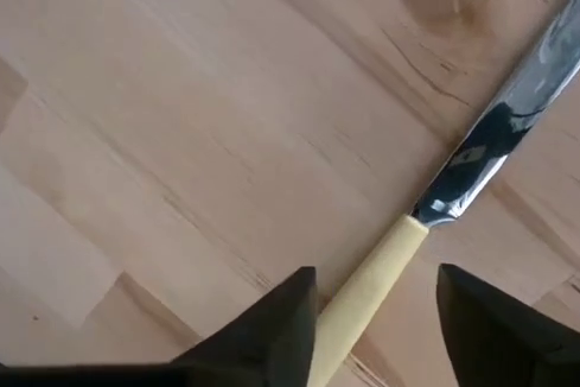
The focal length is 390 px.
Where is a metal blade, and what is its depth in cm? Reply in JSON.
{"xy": [549, 67], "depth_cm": 11.4}
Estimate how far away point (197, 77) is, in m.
0.132
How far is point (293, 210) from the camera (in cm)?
14.2
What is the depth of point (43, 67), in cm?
13.9
